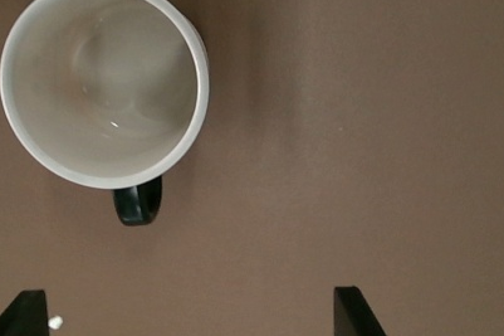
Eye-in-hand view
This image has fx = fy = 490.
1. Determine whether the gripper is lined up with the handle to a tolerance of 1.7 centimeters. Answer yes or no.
no
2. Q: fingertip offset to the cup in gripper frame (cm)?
6 centimeters to the left, 7 centimeters up and 15 centimeters forward, gripper frame.
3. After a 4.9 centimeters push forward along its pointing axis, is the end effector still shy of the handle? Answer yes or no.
yes
